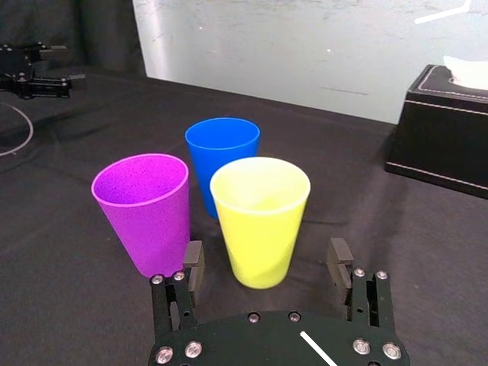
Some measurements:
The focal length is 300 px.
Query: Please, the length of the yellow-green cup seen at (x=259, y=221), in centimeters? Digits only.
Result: 9.1
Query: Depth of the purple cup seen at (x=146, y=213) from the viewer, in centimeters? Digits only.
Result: 18.2
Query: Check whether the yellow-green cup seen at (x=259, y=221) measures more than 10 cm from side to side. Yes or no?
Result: no
